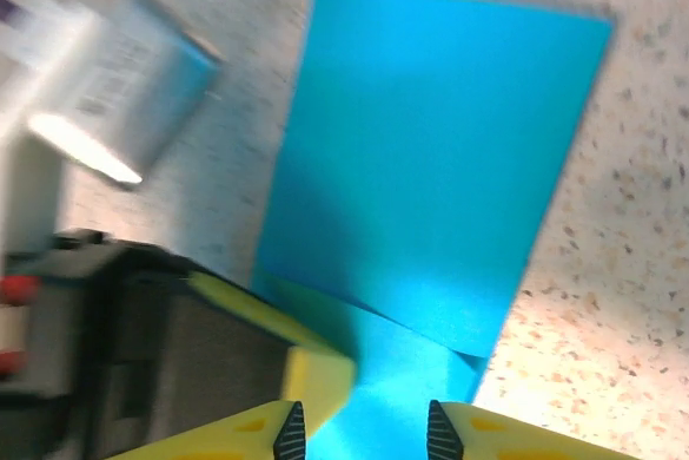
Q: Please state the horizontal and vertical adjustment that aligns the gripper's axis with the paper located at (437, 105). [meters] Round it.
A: To center the paper located at (437, 105) on the tool axis, the gripper moves 0.02 meters to the right and 0.05 meters up.
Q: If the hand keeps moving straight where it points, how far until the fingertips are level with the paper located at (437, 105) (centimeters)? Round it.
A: Something like 8 centimeters.
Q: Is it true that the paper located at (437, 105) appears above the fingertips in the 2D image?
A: Yes.
